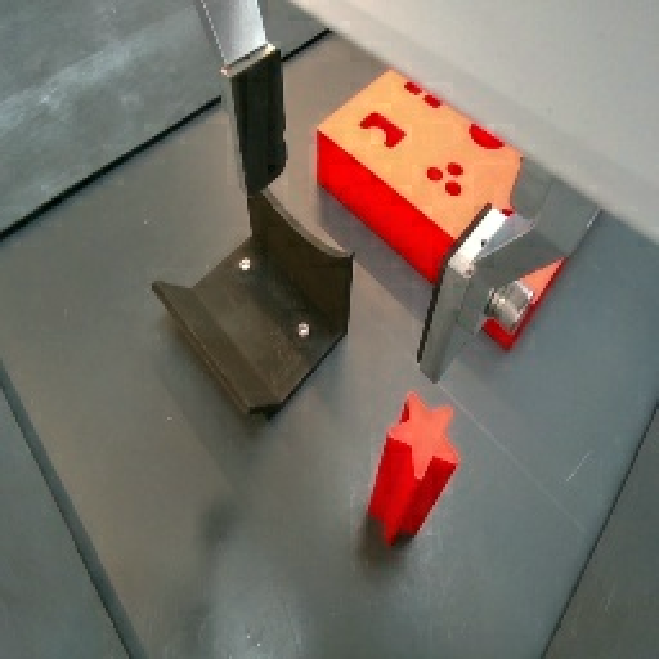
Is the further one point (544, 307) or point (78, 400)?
point (544, 307)

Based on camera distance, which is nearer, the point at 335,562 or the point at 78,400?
the point at 335,562

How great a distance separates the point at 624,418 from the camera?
312mm

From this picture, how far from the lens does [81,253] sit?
14.97 inches

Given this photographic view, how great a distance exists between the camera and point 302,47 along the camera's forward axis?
1.780 feet

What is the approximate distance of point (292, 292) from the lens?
1.155 ft

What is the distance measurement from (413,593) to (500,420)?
0.397 feet

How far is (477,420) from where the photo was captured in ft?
1.016

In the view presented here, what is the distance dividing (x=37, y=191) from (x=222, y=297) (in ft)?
0.723

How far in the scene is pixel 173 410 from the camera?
0.311 meters

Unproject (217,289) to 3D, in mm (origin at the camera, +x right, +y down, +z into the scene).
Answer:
(-92, -26, 354)

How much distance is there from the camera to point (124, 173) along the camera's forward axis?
0.430 metres

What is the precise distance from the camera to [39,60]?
1.317 feet

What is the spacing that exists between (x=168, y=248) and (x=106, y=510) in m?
0.186

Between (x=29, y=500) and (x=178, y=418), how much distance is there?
0.329 feet

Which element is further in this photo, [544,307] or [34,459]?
[544,307]

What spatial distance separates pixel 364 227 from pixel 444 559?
234 mm

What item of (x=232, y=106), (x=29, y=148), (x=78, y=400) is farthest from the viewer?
(x=29, y=148)

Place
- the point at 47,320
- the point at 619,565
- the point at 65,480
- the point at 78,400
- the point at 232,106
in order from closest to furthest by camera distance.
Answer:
the point at 232,106, the point at 619,565, the point at 65,480, the point at 78,400, the point at 47,320

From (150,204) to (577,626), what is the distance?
43.6cm

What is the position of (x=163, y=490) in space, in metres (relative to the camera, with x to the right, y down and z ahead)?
(-0.113, 0.086, 0.285)

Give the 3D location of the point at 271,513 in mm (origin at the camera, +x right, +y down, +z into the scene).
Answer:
(-35, 96, 279)

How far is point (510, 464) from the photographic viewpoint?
0.295 m
